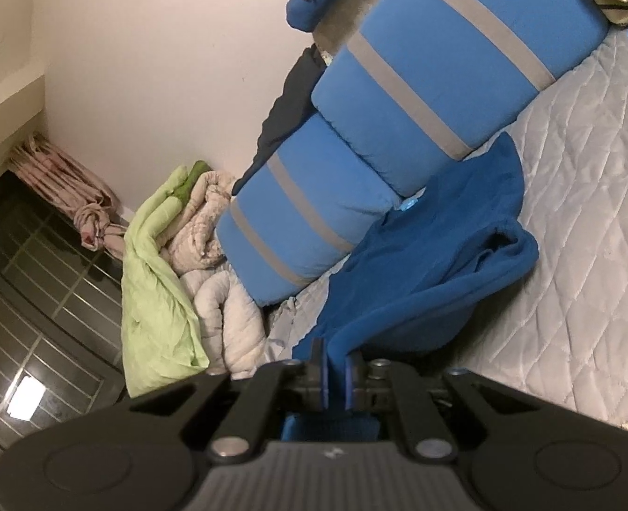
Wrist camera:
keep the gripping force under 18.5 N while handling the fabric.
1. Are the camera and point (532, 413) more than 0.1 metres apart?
No
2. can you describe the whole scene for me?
a black two-sided gripper at the bottom of the frame is pinching a dark blue piece of fabric on a light quilted surface. blue cushions with grey stripes lean along the back, next to a heap of lime green and cream bedding. on the left there's a bundled pink curtain and a dark window with bars, with a bright light reflected in it.
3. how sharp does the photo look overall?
a bit soft and grainy
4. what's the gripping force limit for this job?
the gripping force should stay under 18.5 N.
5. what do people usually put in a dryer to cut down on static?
dryer sheets
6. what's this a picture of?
a tilted view of a black gripper holding blue fabric over a pale quilted surface, with blue cushions and piled-up bedding behind it.
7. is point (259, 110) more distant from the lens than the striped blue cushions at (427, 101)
Yes
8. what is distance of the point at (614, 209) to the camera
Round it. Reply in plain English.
0.24 metres.
